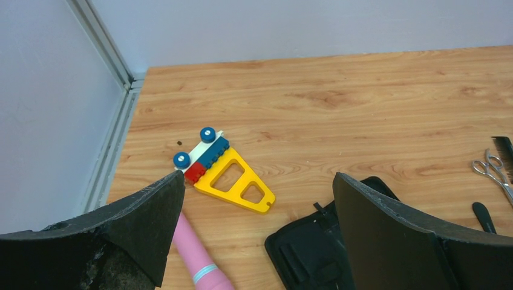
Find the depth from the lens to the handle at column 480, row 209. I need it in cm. around 41.1 cm
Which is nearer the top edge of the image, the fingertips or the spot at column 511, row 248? the fingertips
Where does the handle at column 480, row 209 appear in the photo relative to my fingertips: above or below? below
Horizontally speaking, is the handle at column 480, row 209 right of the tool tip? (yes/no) yes
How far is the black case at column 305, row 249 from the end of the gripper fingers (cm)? around 27.3 cm
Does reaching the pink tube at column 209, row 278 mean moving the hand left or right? left
